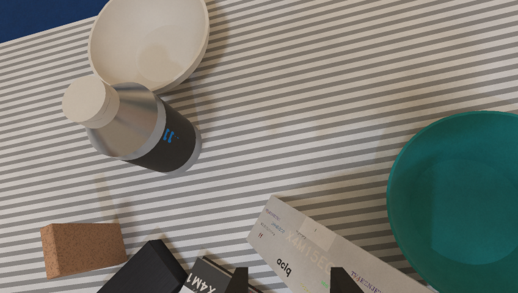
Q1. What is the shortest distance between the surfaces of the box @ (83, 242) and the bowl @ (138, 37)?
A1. 4.5 in.

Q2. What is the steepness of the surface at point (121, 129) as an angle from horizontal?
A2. 57 degrees.

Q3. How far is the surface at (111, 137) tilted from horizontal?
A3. 57 degrees.

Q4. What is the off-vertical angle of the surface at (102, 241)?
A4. 0 degrees.

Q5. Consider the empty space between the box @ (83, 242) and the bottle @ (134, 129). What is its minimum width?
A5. 2.4 in.

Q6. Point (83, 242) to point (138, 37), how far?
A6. 8.4 in.

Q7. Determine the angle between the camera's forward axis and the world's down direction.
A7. 18 degrees.

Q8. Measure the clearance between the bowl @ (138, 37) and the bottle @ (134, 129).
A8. 0.5 in.

